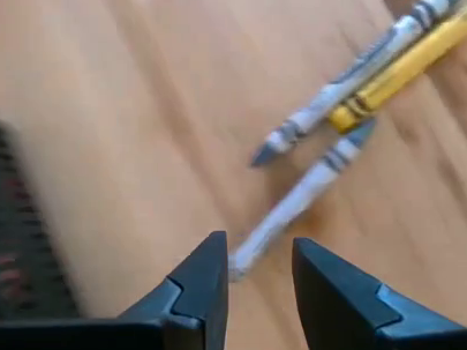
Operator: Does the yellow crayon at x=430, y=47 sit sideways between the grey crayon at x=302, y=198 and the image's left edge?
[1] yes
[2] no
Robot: 2
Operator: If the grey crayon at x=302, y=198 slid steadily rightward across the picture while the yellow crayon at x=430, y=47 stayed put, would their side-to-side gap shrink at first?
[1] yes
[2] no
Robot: 1
